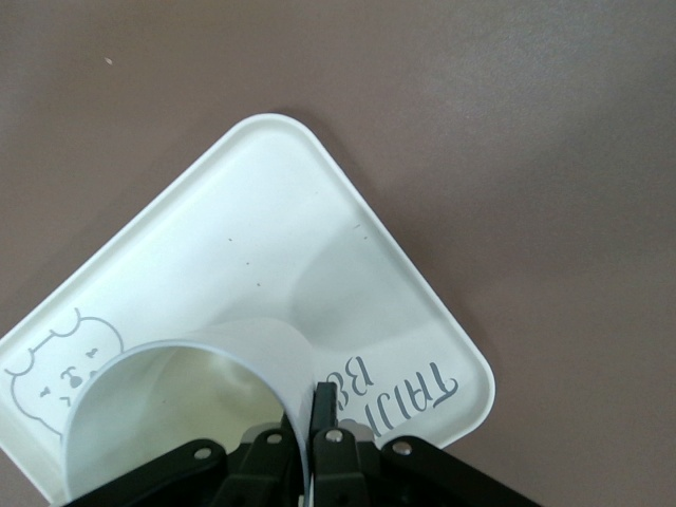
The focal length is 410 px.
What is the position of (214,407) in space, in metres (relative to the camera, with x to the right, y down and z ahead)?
(-0.058, 0.071, 0.189)

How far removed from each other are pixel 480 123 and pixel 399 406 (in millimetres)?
172

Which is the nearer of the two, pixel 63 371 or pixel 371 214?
pixel 371 214

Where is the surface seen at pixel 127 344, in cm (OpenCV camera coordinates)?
(-14.4, 6.1, 27.4)

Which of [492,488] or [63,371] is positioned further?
[63,371]

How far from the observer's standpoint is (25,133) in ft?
0.848

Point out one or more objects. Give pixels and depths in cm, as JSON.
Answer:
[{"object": "tray", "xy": [264, 211], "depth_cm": 24.2}]

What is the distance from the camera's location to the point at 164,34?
0.770 feet

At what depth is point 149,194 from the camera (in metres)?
0.254

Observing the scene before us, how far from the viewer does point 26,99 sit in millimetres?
254

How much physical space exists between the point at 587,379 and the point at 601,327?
0.032 meters

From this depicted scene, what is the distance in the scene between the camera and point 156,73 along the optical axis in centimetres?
23.9

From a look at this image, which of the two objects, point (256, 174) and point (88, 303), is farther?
point (88, 303)

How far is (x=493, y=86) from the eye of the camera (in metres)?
0.215

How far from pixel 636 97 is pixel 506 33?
0.073m

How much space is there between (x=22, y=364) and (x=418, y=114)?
31.8cm

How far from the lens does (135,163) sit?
0.824ft

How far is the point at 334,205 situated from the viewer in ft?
0.773
